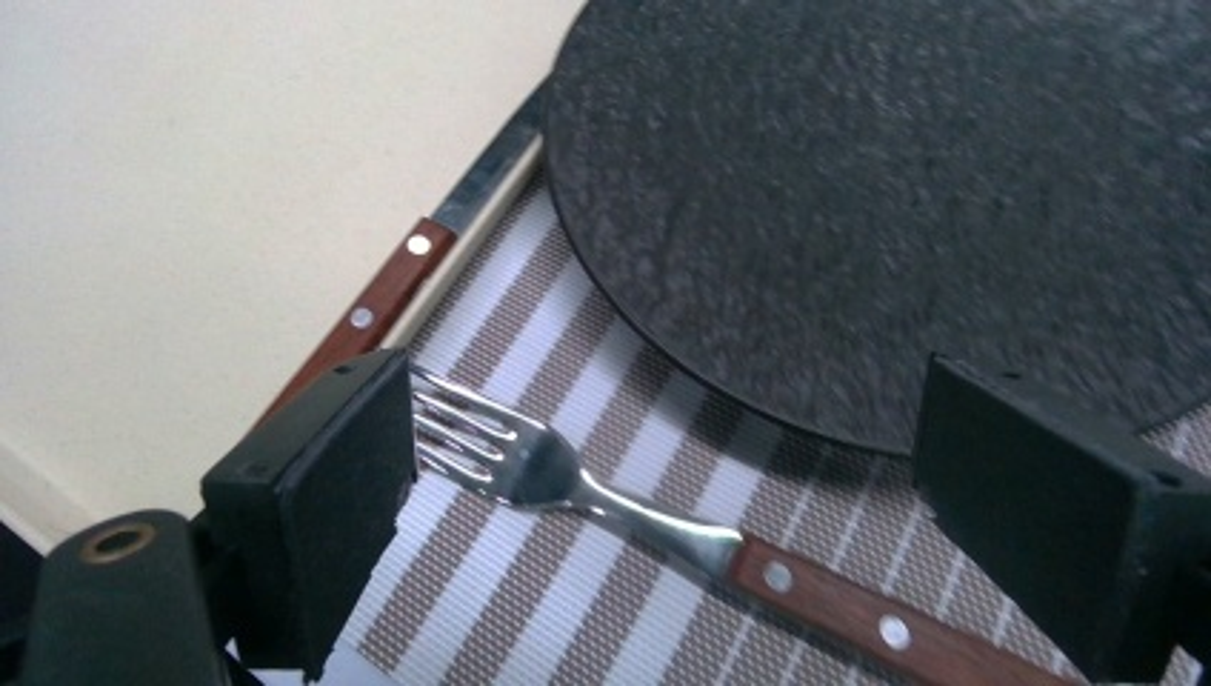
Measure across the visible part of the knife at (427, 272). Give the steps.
True size: about 1.8 cm
Endpoints: (398, 249), (447, 288)
Apparent size = sqrt((447 - 398)^2 + (288 - 249)^2) = 63 px
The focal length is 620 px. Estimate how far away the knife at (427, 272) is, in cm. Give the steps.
Depth = focal length * true size / apparent size = 620 * 1.8 / 63 = 17.7 cm
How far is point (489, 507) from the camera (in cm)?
16.5
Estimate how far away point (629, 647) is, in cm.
15.0
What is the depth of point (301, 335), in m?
0.191
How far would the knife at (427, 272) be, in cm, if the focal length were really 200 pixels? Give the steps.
Depth = focal length * true size / apparent size = 200 * 1.8 / 63 = 5.7 cm
